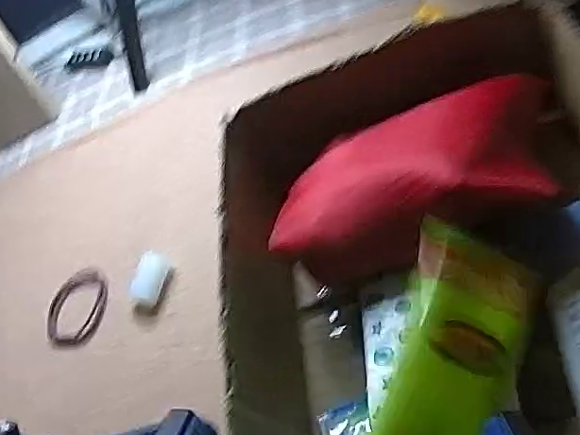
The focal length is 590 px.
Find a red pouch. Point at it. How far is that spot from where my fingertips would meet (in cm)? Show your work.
Where the fingertips would meet: pixel (346, 432), depth ≈ 12.9 cm
Red pouch: pixel (457, 159), depth ≈ 20.3 cm
Forward = object depth - fingertip depth = 20.3 - 12.9 = 7.4 cm
Right of the fingertips ≈ 4.0 cm
Down from the fingertips ≈ -7.6 cm
Distance = √(forward² + right² + down²) = √(7.4² + 4.0² + (-7.6)²) = 11.3 cm
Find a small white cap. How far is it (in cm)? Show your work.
Position in the image: (152, 269)
Opposite edges: (138, 310), (160, 255)
Span in pixels = √((160 - 138)² + (310 - 255)²) = 59 px
Real span ≈ 3.4 cm
Depth = focal length × real span / span in pixels = 590 × 3.4 / 59 = 34.0 cm
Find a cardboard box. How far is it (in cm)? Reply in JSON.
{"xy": [279, 133], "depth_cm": 28.7}
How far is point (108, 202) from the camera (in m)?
0.39
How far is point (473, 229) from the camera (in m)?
0.22
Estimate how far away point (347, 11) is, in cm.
39.5
